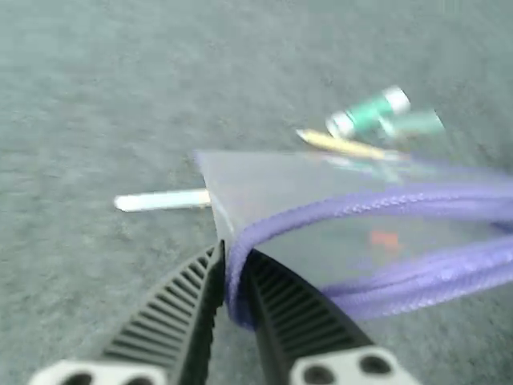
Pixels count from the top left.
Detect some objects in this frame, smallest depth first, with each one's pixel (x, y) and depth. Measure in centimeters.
1. white stick: [194, 198], 29.9 cm
2. yellow pencil: [317, 139], 33.6 cm
3. green glue stick: [357, 119], 34.9 cm

